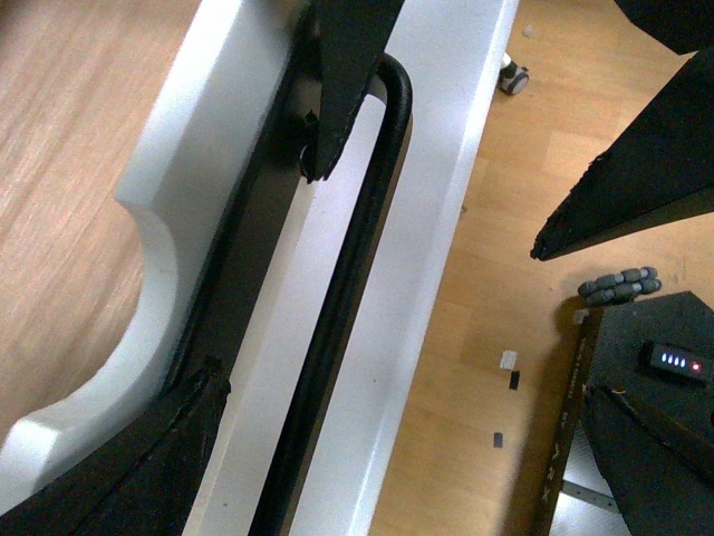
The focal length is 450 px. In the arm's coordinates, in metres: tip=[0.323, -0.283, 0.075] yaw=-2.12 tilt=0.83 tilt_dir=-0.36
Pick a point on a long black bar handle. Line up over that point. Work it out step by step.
Long black bar handle: at (334, 325)
Going straight down, the gripper lands at: (436, 402)
Error right in the image ≈ -0.014 m
Error up in the image ≈ 0.010 m
Image right, in the arm's axes = (cos(yaw), sin(yaw)) = (cos(-2.12), sin(-2.12)) = (-0.522, -0.853)
Image up, in the arm's axes = (-sin(yaw), cos(yaw)) = (0.853, -0.522)
Move = error right · image right + error up · image up = -0.014 · (-0.522, -0.853) + 0.010 · (0.853, -0.522) = (0.016, 0.007) m
Target = tip + move = (0.323, -0.283) + (0.016, 0.007) = (0.339, -0.276) m
Length of the move = √(0.016² + 0.007²) = 0.017 m
Lined up already (within 0.02 m)? 0.017 < 0.02, so yes
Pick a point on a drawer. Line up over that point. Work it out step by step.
Drawer: at (395, 279)
Going straight down, the gripper lands at: (436, 402)
Error right in the image ≈ -0.015 m
Error up in the image ≈ 0.067 m
Image right, in the arm's axes = (cos(yaw), sin(yaw)) = (cos(-2.12), sin(-2.12)) = (-0.522, -0.853)
Image up, in the arm's axes = (-sin(yaw), cos(yaw)) = (0.853, -0.522)
Move = error right · image right + error up · image up = -0.015 · (-0.522, -0.853) + 0.067 · (0.853, -0.522) = (0.065, -0.022) m
Target = tip + move = (0.323, -0.283) + (0.065, -0.022) = (0.388, -0.305) m
Length of the move = √(0.065² + (-0.022)²) = 0.069 m
Lined up already (within 0.02 m)? 0.069 ≥ 0.02, so no
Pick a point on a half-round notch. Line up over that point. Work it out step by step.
Half-round notch: at (156, 268)
Going straight down, the gripper lands at: (436, 402)
Error right in the image ≈ -0.046 m
Error up in the image ≈ 0.018 m
Image right, in the arm's axes = (cos(yaw), sin(yaw)) = (cos(-2.12), sin(-2.12)) = (-0.522, -0.853)
Image up, in the arm's axes = (-sin(yaw), cos(yaw)) = (0.853, -0.522)
Move = error right · image right + error up · image up = -0.046 · (-0.522, -0.853) + 0.018 · (0.853, -0.522) = (0.039, 0.030) m
Target = tip + move = (0.323, -0.283) + (0.039, 0.030) = (0.362, -0.253) m
Length of the move = √(0.039² + 0.030²) = 0.049 m
Lined up already (within 0.02 m)? 0.049 ≥ 0.02, so no
